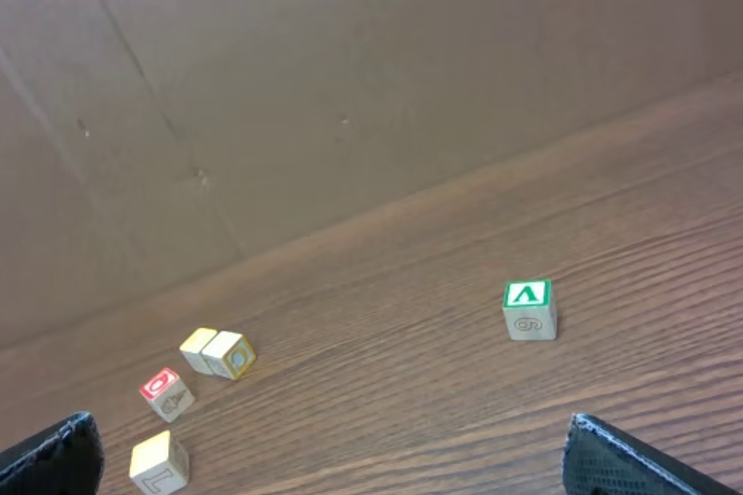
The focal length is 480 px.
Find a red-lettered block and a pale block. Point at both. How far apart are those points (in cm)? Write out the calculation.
Red-lettered block: pixel (164, 390), depth ~ 41.1 cm
Pale block: pixel (158, 457), depth ~ 34.0 cm
Gap in the image plane ~ 3.5 cm
Depth gap = 41.1 - 34.0 = 7.1 cm
Total distance = sqrt(gap in the image plane**2 + depth gap**2) = sqrt(3.5**2 + 7.1**2) = 7.9 cm
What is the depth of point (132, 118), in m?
0.57
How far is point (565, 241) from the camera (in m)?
0.42
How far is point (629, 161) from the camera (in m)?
0.48
